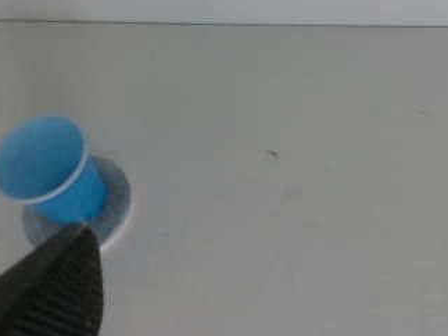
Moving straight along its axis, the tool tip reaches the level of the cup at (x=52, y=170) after 321 millimetres.
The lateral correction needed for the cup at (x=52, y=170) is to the left.
